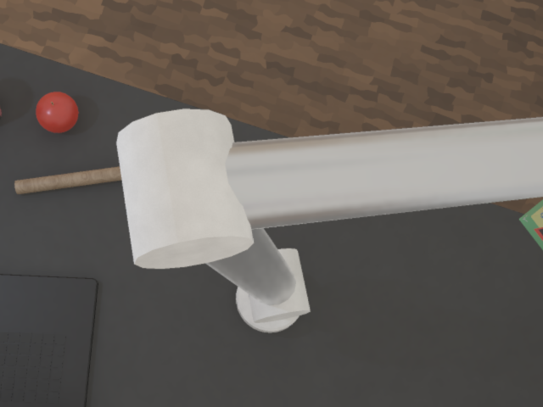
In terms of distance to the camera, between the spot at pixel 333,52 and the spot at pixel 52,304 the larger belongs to the spot at pixel 333,52.
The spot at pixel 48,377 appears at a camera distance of 4 ft.
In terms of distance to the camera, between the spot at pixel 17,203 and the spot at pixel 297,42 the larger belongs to the spot at pixel 297,42.
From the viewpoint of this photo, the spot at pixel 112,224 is 4 ft away.
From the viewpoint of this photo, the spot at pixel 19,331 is 4 ft away.
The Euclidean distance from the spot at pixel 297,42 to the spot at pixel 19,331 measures 5 ft.
